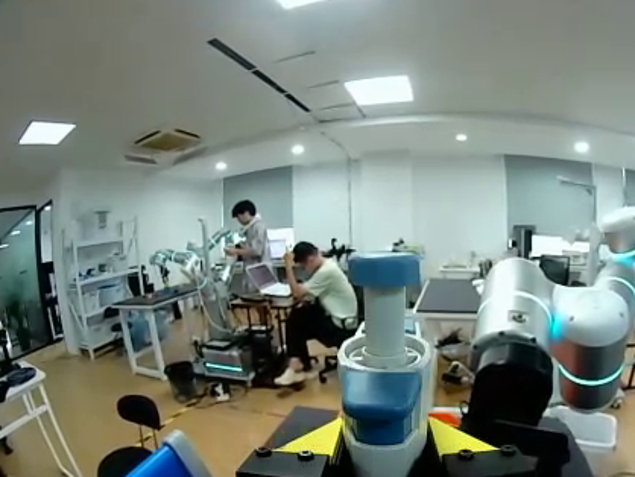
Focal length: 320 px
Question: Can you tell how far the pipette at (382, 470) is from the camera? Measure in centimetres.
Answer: Looks like 8.3 cm.

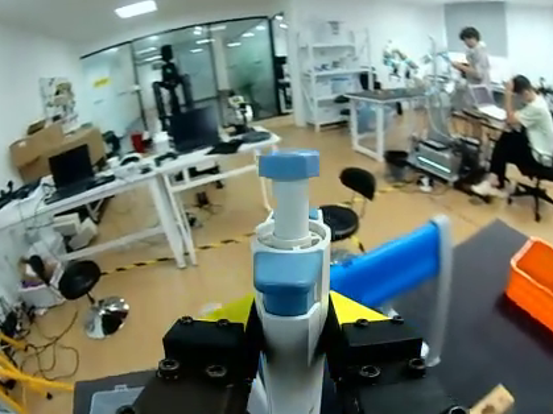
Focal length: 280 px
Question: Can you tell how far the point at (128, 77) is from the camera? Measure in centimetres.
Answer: Looks like 453.1 cm.

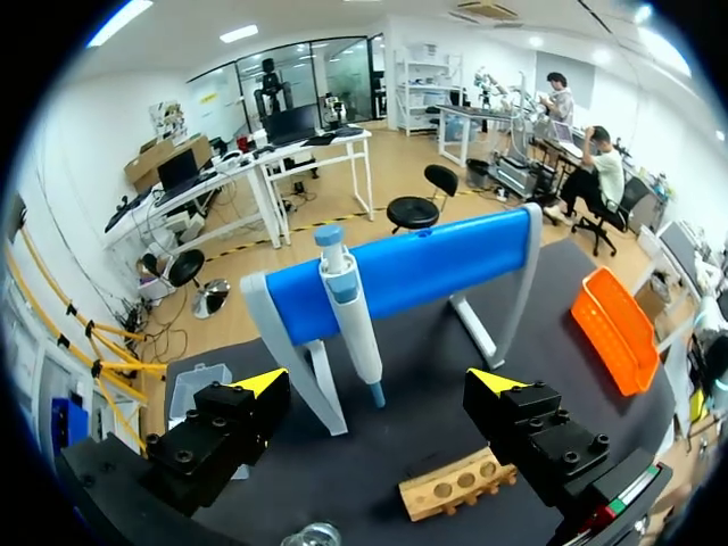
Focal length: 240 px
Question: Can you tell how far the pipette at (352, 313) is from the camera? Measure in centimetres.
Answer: Looks like 16.1 cm.

